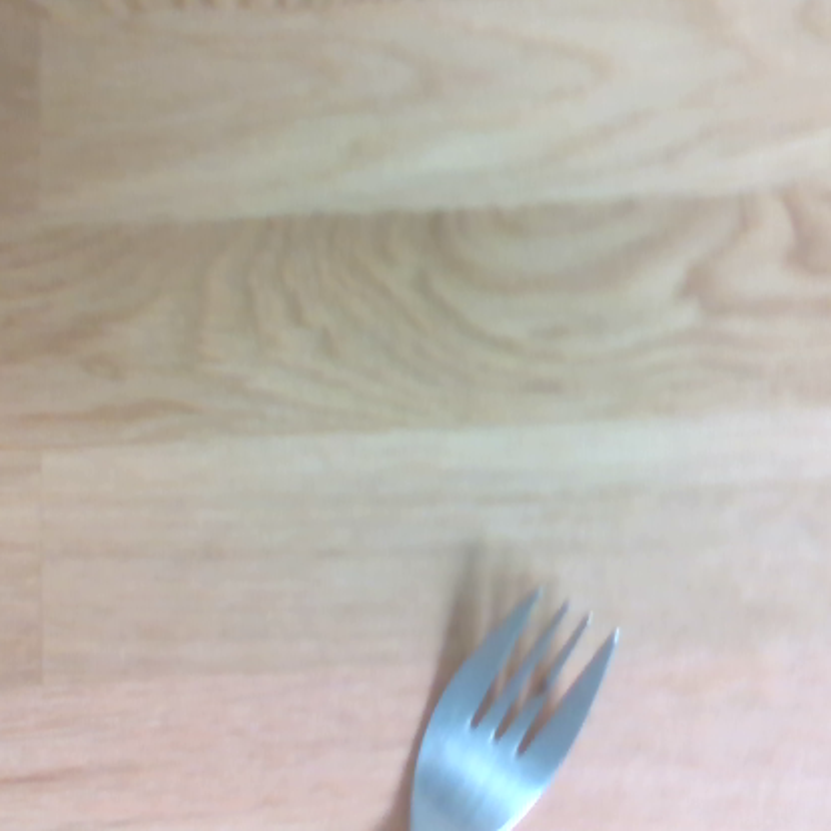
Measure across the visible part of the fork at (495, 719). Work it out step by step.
True span ~ 2.8 cm
Endpoints: (442, 693), (564, 754)
Apparent span = sqrt((564 - 442)**2 + (754 - 693)**2) = 136 px
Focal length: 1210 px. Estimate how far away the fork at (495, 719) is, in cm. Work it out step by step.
Depth = focal length * true span / apparent span = 1210 * 2.8 / 136 = 24.9 cm
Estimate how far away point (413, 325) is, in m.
0.27
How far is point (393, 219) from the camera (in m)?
0.27
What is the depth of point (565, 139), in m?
0.28
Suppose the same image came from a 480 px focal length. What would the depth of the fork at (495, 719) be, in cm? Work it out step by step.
Depth = focal length * true span / apparent span = 480 * 2.8 / 136 = 9.9 cm
